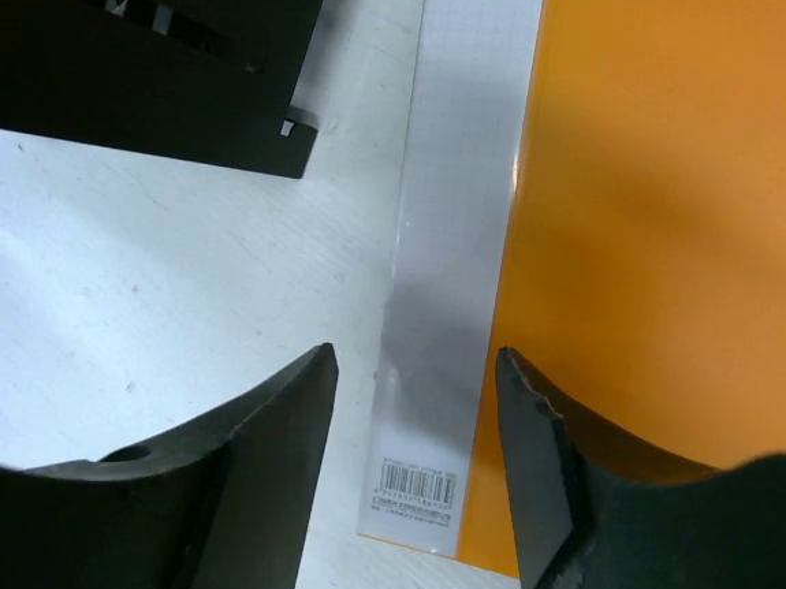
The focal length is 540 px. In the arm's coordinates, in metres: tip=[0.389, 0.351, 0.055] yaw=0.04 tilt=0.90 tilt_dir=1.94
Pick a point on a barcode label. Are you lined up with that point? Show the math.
Barcode label: pixel (427, 484)
Spot straight below the gripper: (454, 345)
Error right in the image ≈ -0.011 m
Error up in the image ≈ -0.051 m
Image right, in the arm's axes = (cos(yaw), sin(yaw)) = (cos(0.04), sin(0.04)) = (0.999, 0.040)
Image up, in the arm's axes = (-sin(yaw), cos(yaw)) = (-0.040, 0.999)
Move = error right × image right + error up × image up = -0.011 × (0.999, 0.040) + (-0.051) × (-0.040, 0.999) = (-0.009, -0.051) m
New position = tip + move = (0.389, 0.351) + (-0.009, -0.051) = (0.380, 0.300) m
Distance to move = √((-0.009)² + (-0.051)²) = 0.052 m
Lined up (within 0.02 m)? 0.052 ≥ 0.02, so no
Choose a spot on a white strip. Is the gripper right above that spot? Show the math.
White strip: pixel (481, 15)
Spot straight below the gripper: (454, 345)
Error right in the image ≈ 0.014 m
Error up in the image ≈ 0.099 m
Image right, in the arm's axes = (cos(yaw), sin(yaw)) = (cos(0.04), sin(0.04)) = (0.999, 0.040)
Image up, in the arm's axes = (-sin(yaw), cos(yaw)) = (-0.040, 0.999)
Move = error right × image right + error up × image up = 0.014 × (0.999, 0.040) + 0.099 × (-0.040, 0.999) = (0.010, 0.099) m
New position = tip + move = (0.389, 0.351) + (0.010, 0.099) = (0.399, 0.450) m
Distance to move = √(0.010² + 0.099²) = 0.100 m
Lined up (within 0.02 m)? 0.100 ≥ 0.02, so no
